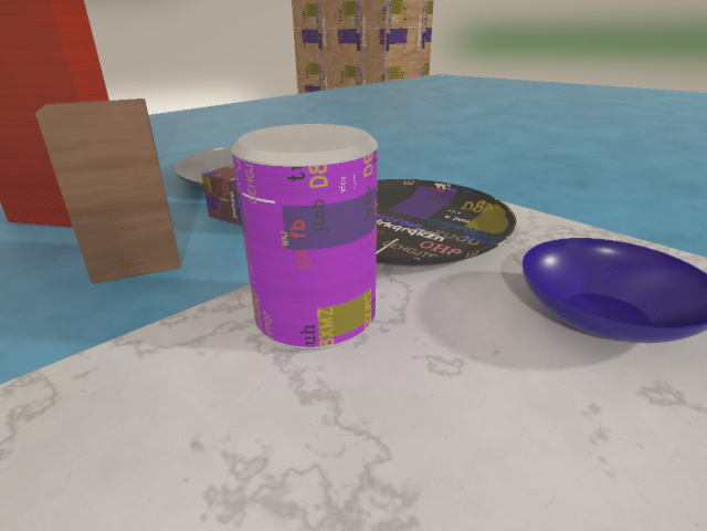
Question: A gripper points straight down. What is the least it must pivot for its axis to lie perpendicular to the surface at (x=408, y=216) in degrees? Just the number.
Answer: 0

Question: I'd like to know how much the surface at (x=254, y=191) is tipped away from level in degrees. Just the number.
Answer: 90

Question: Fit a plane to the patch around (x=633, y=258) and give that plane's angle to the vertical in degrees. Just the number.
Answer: 31

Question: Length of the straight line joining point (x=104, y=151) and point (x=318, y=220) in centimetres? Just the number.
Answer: 17.1

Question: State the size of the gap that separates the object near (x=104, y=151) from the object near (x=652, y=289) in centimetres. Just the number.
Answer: 24.1

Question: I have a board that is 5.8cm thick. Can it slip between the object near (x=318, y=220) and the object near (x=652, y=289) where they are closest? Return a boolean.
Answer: True

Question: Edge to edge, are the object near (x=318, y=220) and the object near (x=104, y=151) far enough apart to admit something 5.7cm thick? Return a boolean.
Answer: True

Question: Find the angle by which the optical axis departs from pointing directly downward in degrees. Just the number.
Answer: 62

